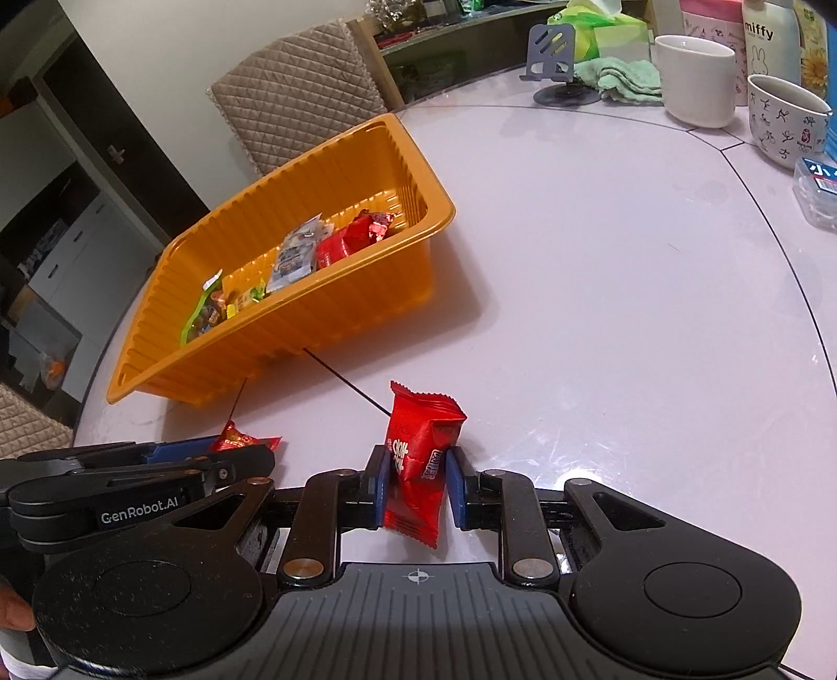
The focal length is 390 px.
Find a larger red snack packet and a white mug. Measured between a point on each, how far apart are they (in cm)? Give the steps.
Larger red snack packet: pixel (425, 423), depth ≈ 14.2 cm
White mug: pixel (696, 102), depth ≈ 23.2 cm
Offset in the image plane ≈ 36.7 cm
Depth offset = 23.2 − 14.2 = 9.0 cm
Straight-line distance = √(offset in the image plane² + depth offset²) = √(36.7² + 9.0²) = 37.8 cm
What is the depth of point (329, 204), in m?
0.35
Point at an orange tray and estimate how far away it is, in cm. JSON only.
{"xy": [373, 166], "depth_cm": 32.9}
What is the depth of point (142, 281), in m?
2.31
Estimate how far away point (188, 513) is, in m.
0.07
